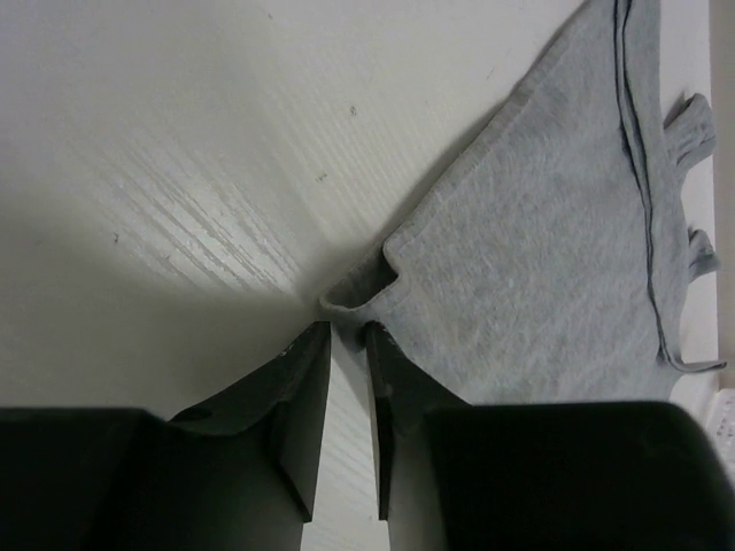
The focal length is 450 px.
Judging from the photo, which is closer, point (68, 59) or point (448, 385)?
point (68, 59)

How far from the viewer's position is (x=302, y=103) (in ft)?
0.435

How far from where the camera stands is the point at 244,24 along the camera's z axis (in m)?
0.117

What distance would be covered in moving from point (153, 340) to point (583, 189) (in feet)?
0.796

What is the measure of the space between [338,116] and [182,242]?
6.3cm

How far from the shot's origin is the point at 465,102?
0.591 feet

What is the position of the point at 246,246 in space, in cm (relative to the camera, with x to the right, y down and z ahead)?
(-3.3, -1.0, 13.0)

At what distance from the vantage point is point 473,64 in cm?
17.9

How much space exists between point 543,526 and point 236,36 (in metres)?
0.127

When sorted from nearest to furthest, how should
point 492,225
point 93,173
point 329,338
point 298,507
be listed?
point 298,507 → point 93,173 → point 329,338 → point 492,225

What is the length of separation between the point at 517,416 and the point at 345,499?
16.5cm

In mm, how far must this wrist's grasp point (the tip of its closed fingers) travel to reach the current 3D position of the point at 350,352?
18

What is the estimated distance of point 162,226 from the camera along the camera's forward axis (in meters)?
0.113

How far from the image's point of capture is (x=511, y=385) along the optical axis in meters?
0.247

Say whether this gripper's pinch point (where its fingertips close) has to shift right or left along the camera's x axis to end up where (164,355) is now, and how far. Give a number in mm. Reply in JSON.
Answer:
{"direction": "left", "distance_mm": 47}

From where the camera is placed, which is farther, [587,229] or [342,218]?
[587,229]

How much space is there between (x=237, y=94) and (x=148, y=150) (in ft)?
0.093

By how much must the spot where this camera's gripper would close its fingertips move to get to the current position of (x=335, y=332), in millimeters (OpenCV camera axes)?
(-3, 1, 8)

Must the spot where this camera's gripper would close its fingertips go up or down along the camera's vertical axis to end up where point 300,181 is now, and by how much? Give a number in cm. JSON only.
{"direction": "up", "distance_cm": 4.7}

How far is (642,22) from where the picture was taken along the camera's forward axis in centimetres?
25.5

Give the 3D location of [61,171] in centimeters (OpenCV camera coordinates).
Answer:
(-6.5, -2.4, 9.7)

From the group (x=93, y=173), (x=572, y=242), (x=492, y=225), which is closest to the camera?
(x=93, y=173)

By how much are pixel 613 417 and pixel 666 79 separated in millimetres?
375

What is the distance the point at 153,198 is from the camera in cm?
11.1

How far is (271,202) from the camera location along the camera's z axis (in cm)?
13.2

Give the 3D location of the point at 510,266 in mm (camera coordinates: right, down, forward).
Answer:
(75, -8, 223)

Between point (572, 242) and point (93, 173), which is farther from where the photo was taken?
point (572, 242)
